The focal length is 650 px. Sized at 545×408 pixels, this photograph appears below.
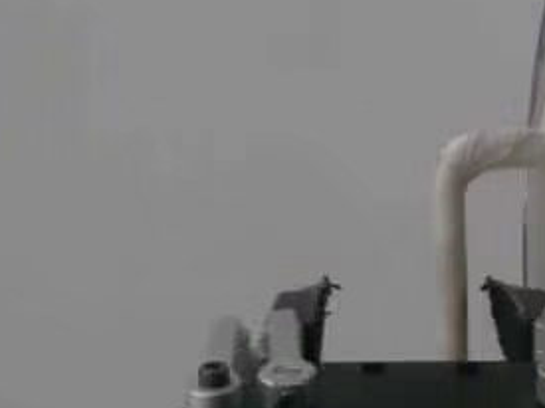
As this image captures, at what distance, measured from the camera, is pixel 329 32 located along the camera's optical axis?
574 mm

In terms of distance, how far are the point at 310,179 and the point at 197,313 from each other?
0.15 metres

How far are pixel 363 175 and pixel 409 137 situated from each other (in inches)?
2.10

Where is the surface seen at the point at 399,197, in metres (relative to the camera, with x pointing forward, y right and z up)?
(0.578, 0.115, 0.006)

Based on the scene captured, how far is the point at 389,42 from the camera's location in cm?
57.1

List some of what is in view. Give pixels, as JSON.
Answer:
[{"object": "handle", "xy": [452, 232]}]

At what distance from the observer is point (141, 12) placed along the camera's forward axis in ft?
1.92

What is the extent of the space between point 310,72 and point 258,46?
0.167 feet

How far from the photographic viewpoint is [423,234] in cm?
57.8

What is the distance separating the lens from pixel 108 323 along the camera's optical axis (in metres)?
0.60

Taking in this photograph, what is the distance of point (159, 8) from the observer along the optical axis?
0.58m

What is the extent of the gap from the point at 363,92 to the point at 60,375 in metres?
0.36

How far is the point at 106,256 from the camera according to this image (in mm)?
596

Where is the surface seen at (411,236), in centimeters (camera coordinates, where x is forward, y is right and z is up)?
(57.9, 12.6, -2.9)

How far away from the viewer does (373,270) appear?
1.910 ft
